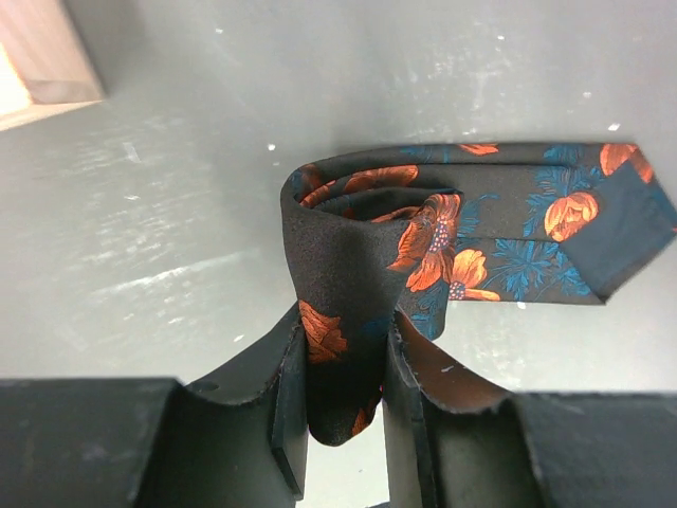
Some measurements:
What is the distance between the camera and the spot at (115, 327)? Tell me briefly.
The depth at the spot at (115, 327) is 19.2 cm.
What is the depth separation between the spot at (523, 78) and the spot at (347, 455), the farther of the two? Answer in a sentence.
The camera's distance to the spot at (347, 455) is greater than its distance to the spot at (523, 78) by 7.1 cm.
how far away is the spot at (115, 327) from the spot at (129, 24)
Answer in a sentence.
The estimated distance from the spot at (115, 327) to the spot at (129, 24) is 12.9 cm.
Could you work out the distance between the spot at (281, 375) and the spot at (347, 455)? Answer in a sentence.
The distance of the spot at (281, 375) from the spot at (347, 455) is about 18.6 cm.
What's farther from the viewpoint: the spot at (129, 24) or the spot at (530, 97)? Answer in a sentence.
Comparing the spot at (129, 24) with the spot at (530, 97), the object at greater depth is the spot at (530, 97).
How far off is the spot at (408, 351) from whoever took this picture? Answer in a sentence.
In this image, the depth of the spot at (408, 351) is roughly 9.4 cm.
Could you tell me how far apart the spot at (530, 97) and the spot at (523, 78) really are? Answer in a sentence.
The estimated distance from the spot at (523, 78) to the spot at (530, 97) is 0.9 cm.
